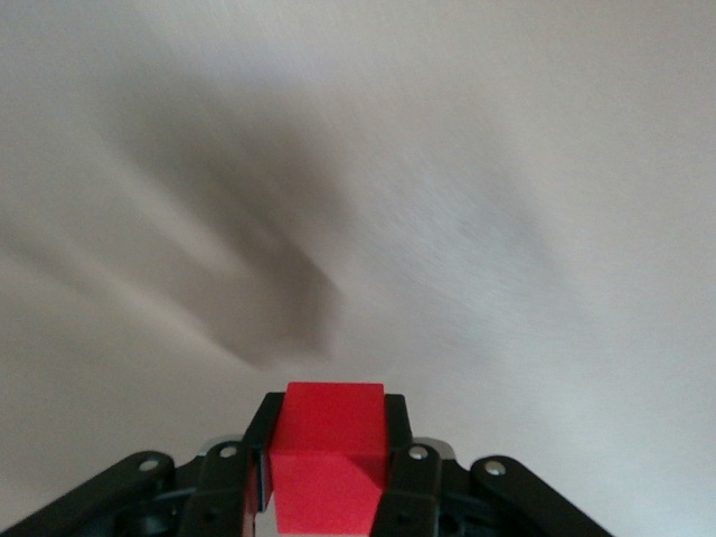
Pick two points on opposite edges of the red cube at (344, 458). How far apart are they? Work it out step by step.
Actual size ≈ 3.3 cm
Edge pixels: (271, 458), (386, 458)
Apparent size = 386 - 271 = 115 px
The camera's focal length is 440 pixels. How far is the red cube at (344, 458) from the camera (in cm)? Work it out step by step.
Depth = focal length * actual size / apparent size = 440 * 3.3 / 115 = 12.6 cm
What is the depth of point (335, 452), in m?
0.125
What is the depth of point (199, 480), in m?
0.103
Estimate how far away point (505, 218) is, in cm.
17.1
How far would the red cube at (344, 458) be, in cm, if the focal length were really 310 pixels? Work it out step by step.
Depth = focal length * actual size / apparent size = 310 * 3.3 / 115 = 8.9 cm
